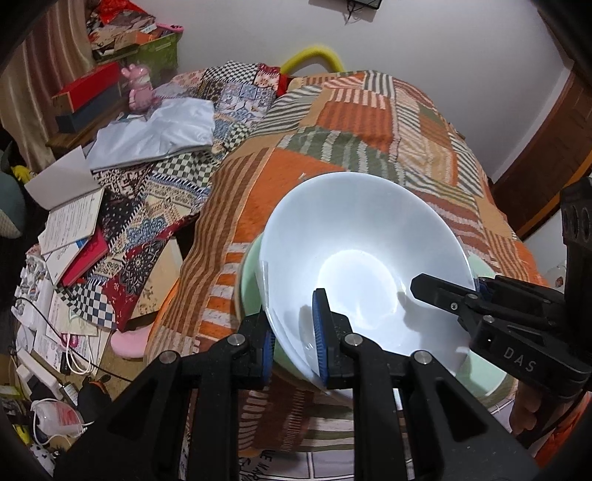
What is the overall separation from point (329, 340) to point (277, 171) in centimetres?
25.8

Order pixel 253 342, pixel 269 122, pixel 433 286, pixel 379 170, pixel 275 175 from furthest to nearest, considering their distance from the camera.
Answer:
pixel 269 122
pixel 379 170
pixel 275 175
pixel 433 286
pixel 253 342

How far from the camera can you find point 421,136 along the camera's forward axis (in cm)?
48.8

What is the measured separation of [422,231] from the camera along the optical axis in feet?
0.497

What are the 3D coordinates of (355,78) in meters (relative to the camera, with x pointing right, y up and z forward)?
(0.190, 0.519, 0.586)

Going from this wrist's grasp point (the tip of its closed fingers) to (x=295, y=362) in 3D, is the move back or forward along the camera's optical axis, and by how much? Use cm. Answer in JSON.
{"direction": "back", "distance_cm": 5.3}

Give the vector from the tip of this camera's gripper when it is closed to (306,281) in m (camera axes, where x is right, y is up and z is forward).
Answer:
(0.007, 0.009, 0.006)

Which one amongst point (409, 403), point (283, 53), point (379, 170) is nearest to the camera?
point (409, 403)

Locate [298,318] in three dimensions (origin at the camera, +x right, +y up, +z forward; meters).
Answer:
(0.001, -0.044, 0.121)

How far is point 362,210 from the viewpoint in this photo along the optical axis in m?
0.157

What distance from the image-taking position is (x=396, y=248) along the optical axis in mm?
162

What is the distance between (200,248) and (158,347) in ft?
0.466

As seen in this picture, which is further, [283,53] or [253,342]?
[283,53]

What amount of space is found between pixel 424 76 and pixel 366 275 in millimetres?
1763

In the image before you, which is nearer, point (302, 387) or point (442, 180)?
point (302, 387)

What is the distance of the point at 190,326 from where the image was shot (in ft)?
0.612

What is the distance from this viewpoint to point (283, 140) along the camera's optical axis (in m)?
0.352

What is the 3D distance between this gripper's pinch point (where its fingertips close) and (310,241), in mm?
36

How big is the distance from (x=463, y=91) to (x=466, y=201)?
1.618 meters

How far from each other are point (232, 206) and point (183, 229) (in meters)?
0.146

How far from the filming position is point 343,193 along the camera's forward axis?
14.7cm

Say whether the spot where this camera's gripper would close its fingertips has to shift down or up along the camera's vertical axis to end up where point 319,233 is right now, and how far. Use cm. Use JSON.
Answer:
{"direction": "up", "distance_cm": 3.8}

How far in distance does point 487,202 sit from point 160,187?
2.596 ft

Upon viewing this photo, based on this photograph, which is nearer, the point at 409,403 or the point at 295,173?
the point at 409,403

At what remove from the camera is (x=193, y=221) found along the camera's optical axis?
350 mm

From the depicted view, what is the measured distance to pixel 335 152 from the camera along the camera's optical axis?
0.356 meters

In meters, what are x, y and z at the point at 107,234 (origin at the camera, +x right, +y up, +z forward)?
(-0.424, 0.011, 0.380)
